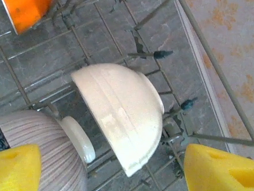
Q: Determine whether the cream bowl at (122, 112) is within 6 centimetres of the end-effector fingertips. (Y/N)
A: N.
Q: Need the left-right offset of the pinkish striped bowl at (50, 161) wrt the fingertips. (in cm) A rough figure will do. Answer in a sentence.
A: Measured left/right from the fingertips, the pinkish striped bowl at (50, 161) sits 5 centimetres left.
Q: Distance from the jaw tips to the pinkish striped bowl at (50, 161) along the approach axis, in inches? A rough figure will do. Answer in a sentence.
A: The forward offset of the pinkish striped bowl at (50, 161) from the gripper's fingertips along the approach axis is 2 inches.
